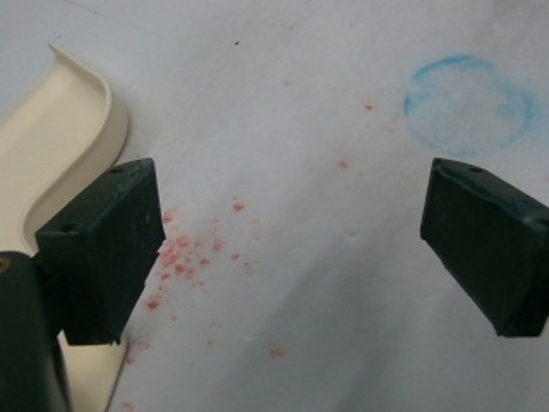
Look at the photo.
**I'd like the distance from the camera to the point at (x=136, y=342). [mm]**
Roughly 141mm.

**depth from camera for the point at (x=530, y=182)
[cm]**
Roughly 12.7cm.

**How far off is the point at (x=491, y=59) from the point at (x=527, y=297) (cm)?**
Roughly 11.7cm.

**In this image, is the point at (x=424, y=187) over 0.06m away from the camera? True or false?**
True.

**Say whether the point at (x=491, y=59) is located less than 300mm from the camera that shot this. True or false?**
True.

